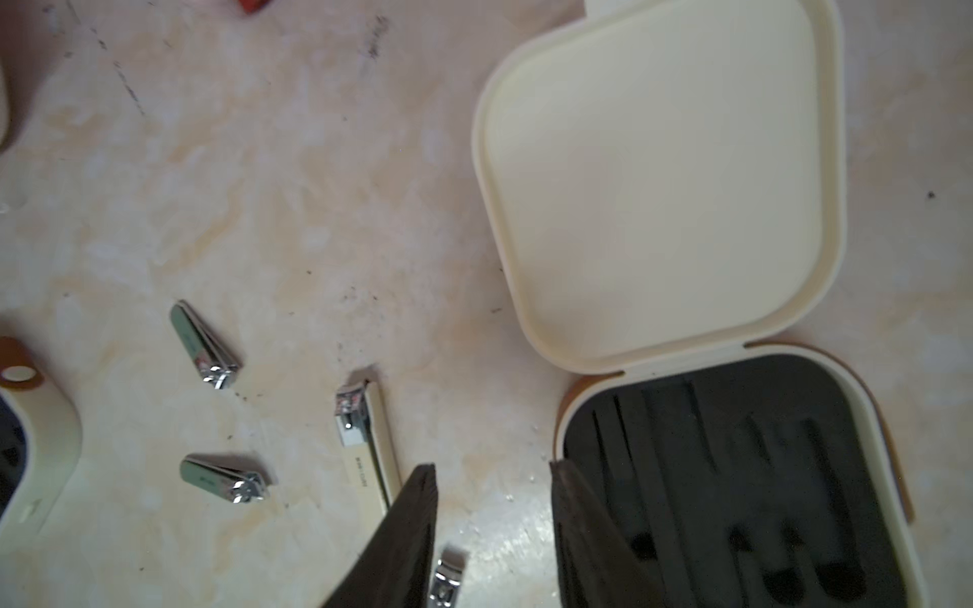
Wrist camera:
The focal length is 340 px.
The cream-handled clipper @ (370, 465) lies roughly 3.4 inches from the fingertips.
